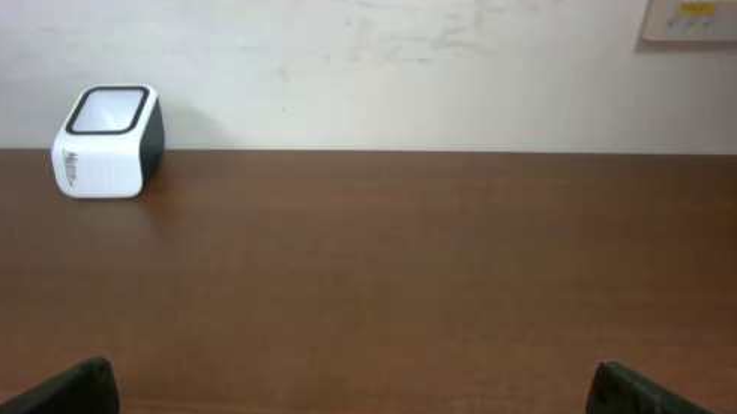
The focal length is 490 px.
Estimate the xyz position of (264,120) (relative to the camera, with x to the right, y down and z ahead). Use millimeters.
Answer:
(-132, -110, 615)

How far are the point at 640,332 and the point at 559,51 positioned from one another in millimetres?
351

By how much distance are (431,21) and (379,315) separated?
35.7cm

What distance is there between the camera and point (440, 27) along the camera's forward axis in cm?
55.8

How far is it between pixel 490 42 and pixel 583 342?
1.194 feet

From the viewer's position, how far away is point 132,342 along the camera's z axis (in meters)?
0.327

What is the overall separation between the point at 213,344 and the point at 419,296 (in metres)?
0.155

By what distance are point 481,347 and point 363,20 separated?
1.270ft

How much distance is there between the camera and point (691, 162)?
0.616 m

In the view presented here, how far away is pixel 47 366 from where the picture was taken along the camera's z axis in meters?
0.307

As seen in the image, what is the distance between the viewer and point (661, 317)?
366mm

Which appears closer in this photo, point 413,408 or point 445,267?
point 413,408

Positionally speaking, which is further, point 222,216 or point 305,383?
point 222,216

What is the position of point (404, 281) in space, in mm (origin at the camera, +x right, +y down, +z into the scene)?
(29, 60, 395)

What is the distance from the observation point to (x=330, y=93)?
59.7 cm

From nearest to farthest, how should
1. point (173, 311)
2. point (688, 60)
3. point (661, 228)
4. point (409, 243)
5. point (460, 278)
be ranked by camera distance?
point (173, 311) < point (460, 278) < point (409, 243) < point (661, 228) < point (688, 60)

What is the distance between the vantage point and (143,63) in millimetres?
576

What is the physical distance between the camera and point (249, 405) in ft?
0.940

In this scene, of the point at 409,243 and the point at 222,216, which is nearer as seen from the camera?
the point at 409,243

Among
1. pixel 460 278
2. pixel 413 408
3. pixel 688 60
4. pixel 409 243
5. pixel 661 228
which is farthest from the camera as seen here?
pixel 688 60

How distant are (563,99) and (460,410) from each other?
44.3 cm

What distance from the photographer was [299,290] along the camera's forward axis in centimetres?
38.1

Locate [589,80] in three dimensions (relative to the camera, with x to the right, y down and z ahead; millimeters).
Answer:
(263, -152, 590)
